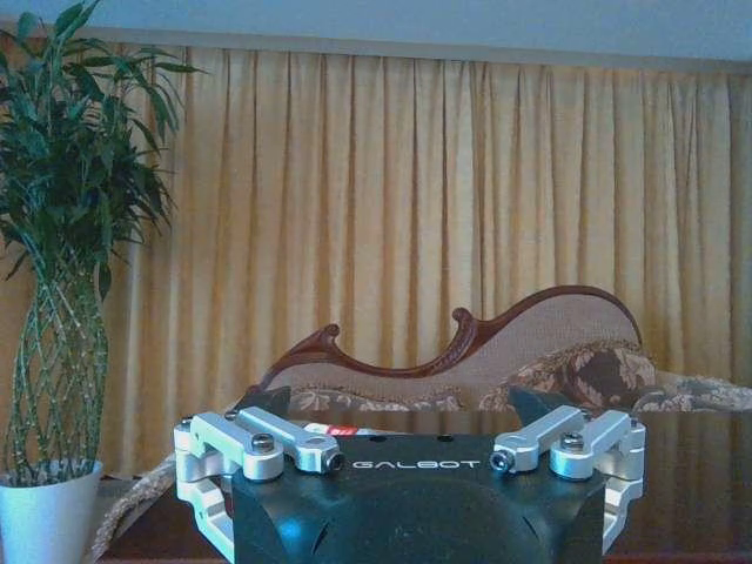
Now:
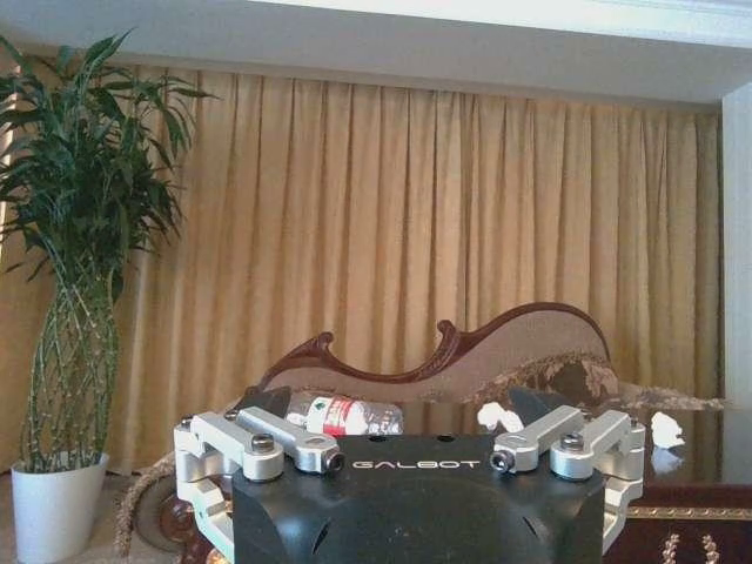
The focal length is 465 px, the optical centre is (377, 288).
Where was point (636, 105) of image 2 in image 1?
[661, 67]
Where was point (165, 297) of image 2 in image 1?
[160, 292]
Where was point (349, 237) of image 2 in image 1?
[354, 222]
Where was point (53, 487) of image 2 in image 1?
[42, 500]
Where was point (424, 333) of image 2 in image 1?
[438, 323]
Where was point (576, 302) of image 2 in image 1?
[601, 285]
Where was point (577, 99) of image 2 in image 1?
[596, 63]
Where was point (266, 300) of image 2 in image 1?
[267, 291]
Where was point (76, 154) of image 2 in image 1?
[50, 137]
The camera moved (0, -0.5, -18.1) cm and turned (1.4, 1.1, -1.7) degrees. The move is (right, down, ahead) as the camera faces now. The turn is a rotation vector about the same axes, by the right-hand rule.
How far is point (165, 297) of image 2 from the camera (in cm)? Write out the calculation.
Same point in image 1: (160, 292)
Lens distortion: small
With the camera's turn undone = (160, 292) rotated by (-1.4, -1.1, 1.7) degrees = (149, 297)
Disparity in x = 149 - 165 = -16 px
Pixels from centre = 149 - 377 = -228 px
Depth = (focal length · move right - pixels from centre · move ahead) / disparity = (465 · 0 - (-228) · (-18.1)) / (-16) = (0 - 4126.8) / (-16) = -4126.8 / (-16) = 257.9 cm
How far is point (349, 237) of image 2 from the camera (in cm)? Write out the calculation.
Same point in image 1: (354, 222)
Lens distortion: small
With the camera's turn undone = (354, 222) rotated by (-1.4, -1.1, 1.7) degrees = (347, 233)
Disparity in y = 233 - 237 = -4 px, too small to triangulate
Estimated depth ≈ 268.9 cm
